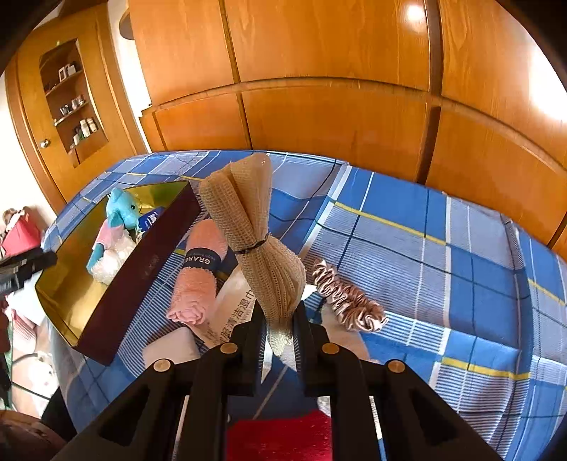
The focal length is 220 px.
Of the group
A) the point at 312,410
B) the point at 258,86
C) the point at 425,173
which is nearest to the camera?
the point at 312,410

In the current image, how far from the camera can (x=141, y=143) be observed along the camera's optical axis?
5.049ft

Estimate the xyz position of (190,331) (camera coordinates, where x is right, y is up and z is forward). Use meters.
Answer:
(-0.081, -0.076, 0.176)

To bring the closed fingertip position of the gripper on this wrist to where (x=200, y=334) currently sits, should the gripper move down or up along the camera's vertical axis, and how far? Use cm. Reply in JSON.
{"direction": "down", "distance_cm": 3.9}

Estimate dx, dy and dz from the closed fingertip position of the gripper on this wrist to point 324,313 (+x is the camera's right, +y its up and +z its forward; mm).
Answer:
(38, -21, 53)

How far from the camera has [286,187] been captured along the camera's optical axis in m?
0.33

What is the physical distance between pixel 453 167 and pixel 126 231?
0.54 meters

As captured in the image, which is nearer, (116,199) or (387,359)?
(387,359)

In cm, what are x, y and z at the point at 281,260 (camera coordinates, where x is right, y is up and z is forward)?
(0.1, -0.5, 9.4)

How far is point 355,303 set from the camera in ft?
0.56

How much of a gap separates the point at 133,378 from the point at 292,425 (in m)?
0.16

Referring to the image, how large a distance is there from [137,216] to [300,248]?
0.875ft

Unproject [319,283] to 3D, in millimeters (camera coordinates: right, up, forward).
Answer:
(34, -30, 181)

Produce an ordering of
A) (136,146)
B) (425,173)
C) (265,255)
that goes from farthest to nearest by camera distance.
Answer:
(136,146) > (425,173) > (265,255)

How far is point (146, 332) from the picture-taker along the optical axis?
189 mm

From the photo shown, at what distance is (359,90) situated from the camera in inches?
10.71

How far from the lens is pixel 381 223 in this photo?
0.26 meters

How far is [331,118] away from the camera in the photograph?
33.7 centimetres

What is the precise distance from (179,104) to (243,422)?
2.231 ft

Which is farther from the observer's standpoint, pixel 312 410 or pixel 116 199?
pixel 116 199

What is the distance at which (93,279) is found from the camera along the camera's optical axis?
25.4 cm

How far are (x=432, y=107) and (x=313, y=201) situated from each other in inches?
10.17

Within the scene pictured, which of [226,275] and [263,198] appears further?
[226,275]

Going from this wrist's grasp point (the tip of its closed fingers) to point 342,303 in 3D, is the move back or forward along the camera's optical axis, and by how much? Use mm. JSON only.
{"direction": "forward", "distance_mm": 42}

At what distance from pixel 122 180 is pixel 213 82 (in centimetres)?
40.8

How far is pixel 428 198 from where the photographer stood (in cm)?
26.7

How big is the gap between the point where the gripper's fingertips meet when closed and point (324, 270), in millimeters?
67
